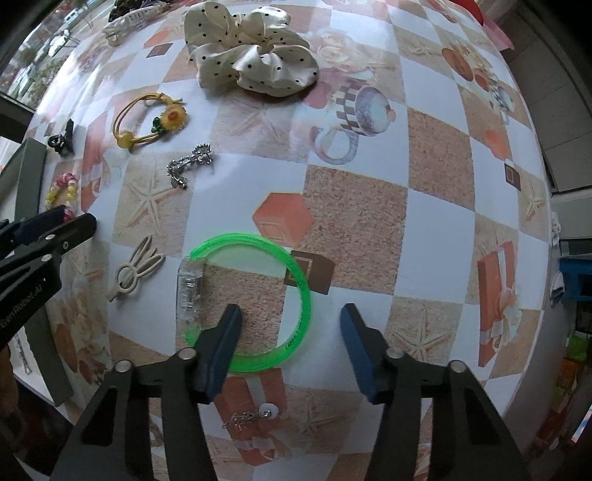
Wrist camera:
What depth does the camera see point (453,140) at (inches)? Answer in JSON.
Answer: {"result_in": 4.9}
Depth reading at point (344,101) (inches)? Answer in JSON.
Answer: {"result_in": 4.9}
Between point (453,316) and point (400,356), which is further from where the shot was taken? Answer in JSON.
Answer: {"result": "point (453,316)"}
